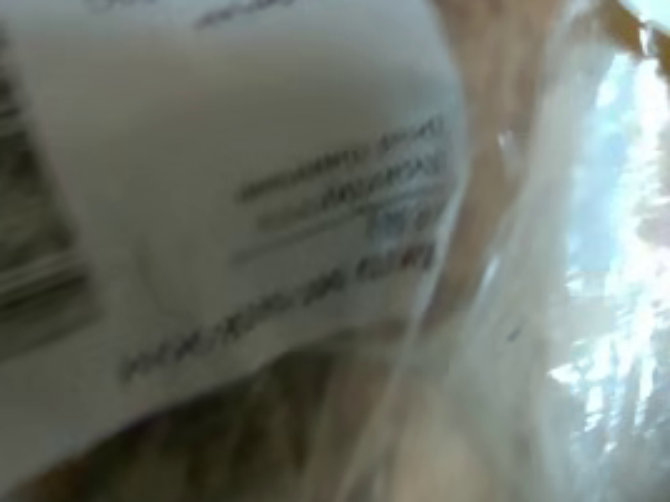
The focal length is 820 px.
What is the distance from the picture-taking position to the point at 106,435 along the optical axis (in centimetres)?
7.5

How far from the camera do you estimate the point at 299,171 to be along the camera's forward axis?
0.239 feet

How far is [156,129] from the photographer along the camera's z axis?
2.97 inches

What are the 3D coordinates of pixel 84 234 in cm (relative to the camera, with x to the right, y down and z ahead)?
(-2.1, -0.2, 7.3)

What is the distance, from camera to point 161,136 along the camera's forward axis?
7.5 centimetres

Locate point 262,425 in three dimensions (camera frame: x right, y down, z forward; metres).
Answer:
(-0.006, 0.016, 0.076)

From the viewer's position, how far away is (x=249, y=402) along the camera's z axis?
7.6 cm

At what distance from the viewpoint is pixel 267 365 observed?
0.076 metres

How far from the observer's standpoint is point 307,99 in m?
0.073

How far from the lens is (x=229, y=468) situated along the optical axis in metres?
0.075

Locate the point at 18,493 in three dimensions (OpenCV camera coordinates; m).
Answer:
(-0.026, 0.020, 0.073)

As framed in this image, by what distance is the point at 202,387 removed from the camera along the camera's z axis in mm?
75
